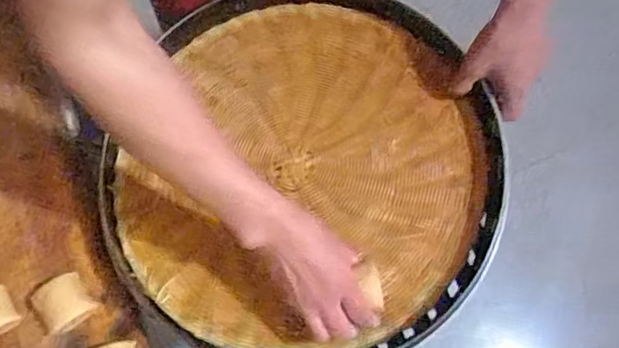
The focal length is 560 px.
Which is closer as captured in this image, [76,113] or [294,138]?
[294,138]

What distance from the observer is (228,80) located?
708 millimetres

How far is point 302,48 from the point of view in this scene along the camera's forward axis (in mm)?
714

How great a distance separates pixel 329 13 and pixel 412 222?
28.8cm

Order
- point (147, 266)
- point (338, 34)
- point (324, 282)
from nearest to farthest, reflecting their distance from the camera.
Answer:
point (324, 282) → point (147, 266) → point (338, 34)

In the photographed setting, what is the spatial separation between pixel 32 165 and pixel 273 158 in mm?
313

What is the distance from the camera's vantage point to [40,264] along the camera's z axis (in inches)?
25.82

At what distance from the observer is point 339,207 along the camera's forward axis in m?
0.656

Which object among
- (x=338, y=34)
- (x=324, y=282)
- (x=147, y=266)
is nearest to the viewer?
(x=324, y=282)

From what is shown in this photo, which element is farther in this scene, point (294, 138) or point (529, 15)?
point (294, 138)

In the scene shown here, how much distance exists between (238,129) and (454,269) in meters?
0.301

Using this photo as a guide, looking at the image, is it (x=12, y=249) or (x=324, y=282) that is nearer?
(x=324, y=282)

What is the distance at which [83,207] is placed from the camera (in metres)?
0.680

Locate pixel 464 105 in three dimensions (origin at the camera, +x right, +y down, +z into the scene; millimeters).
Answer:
(183, -82, 670)

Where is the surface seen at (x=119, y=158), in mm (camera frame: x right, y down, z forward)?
(-233, -19, 673)

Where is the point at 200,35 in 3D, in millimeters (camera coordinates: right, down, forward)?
(-141, -180, 720)

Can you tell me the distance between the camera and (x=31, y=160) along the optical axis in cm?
70.2

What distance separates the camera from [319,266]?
53.2 cm

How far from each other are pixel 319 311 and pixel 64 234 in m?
0.341

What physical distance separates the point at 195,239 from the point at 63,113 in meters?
0.269

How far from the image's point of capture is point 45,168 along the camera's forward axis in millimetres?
699

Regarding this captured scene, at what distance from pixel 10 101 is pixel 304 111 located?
1.288 feet

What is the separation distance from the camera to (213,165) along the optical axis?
18.58 inches
